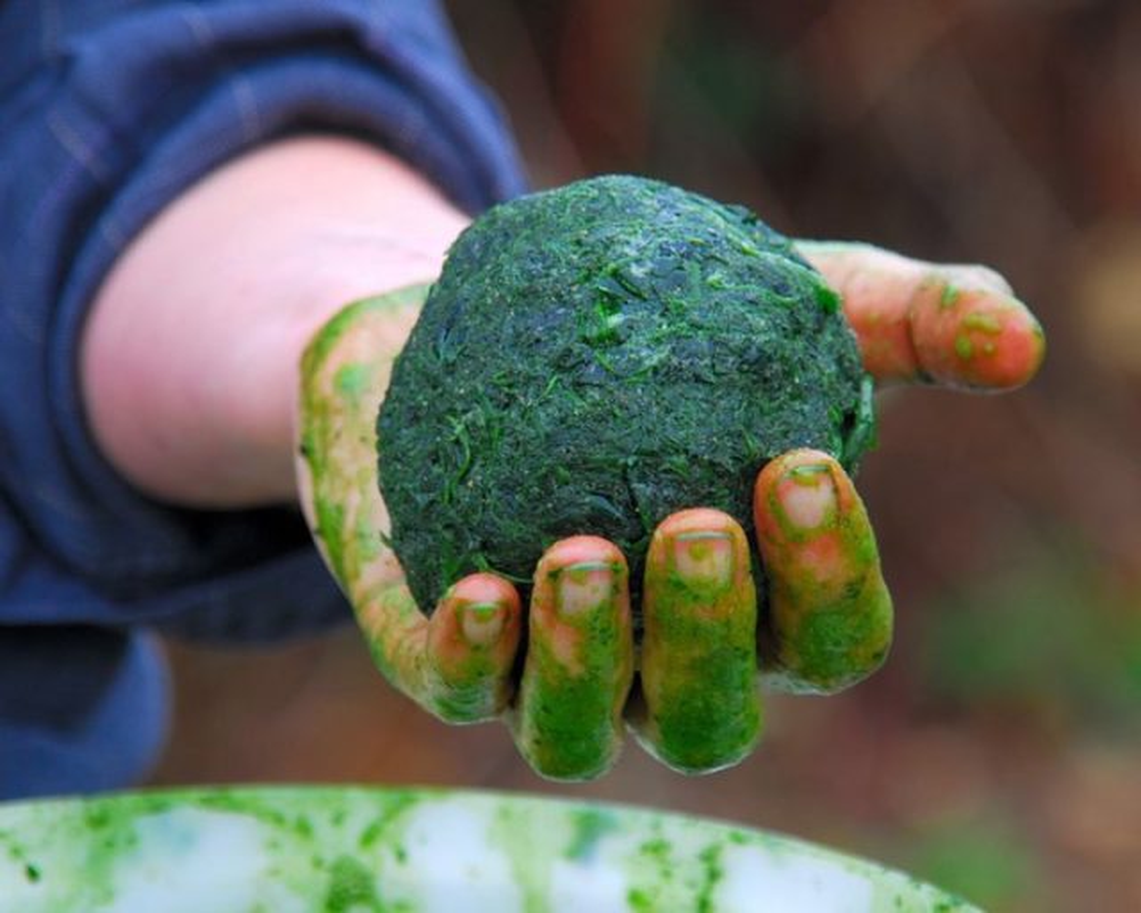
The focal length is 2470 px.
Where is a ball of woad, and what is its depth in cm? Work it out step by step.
Position in the image: (607, 377)
Opposite edges: (382, 473), (828, 287)
Size in pixels = sqrt((828 - 382)^2 + (473 - 287)^2) = 483 px
Physical size ≈ 7.7 cm
Distance = focal length * physical size / size in pixels = 2470 * 7.7 / 483 = 39.4 cm
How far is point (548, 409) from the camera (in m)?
0.388
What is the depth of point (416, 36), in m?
0.541
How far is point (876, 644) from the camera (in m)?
0.386
